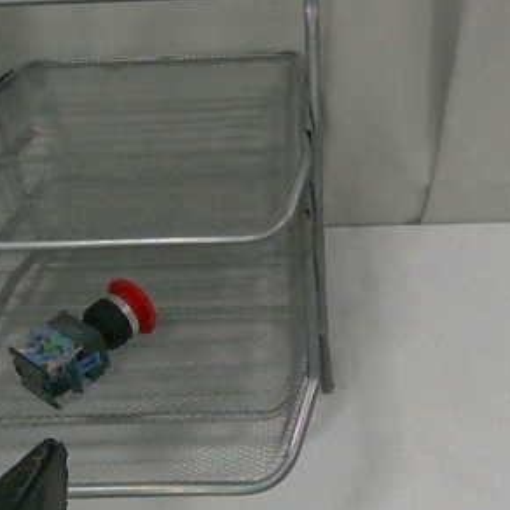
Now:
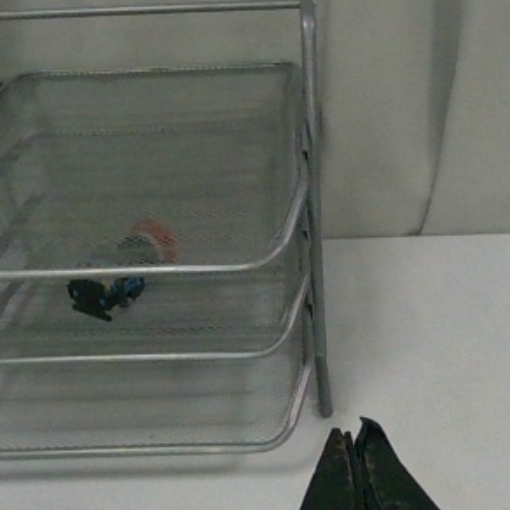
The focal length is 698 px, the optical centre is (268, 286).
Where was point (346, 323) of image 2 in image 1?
[347, 306]
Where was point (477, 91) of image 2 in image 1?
[476, 81]
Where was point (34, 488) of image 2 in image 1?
hidden
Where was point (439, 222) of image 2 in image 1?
[438, 211]
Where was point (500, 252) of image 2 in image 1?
[498, 239]
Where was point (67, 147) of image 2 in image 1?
[75, 134]
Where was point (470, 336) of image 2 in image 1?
[468, 318]
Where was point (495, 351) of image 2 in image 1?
[492, 332]
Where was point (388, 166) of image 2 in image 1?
[389, 155]
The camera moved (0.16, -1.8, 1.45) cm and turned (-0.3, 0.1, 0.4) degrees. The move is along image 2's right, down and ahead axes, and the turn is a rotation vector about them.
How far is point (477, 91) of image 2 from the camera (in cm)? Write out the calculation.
Same point in image 1: (476, 81)
Lens distortion: small
Without the rotation = (476, 81) rotated by (0.3, -0.1, -0.4) degrees = (474, 76)
Shift in y = 76 - 91 = -15 px
Pixels from centre = 76 - 286 = -210 px
Depth = (focal length * move down - pixels from centre * move ahead) / shift = (698 * (-1.8) - (-210) * 1.45) / (-15) = (-1256.4 - (-304.5)) / (-15) = -951.9 / (-15) = 63.5 cm
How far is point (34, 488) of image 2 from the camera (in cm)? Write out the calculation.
Same point in image 1: hidden, so can't triangulate
Estimated depth ~ 45.1 cm
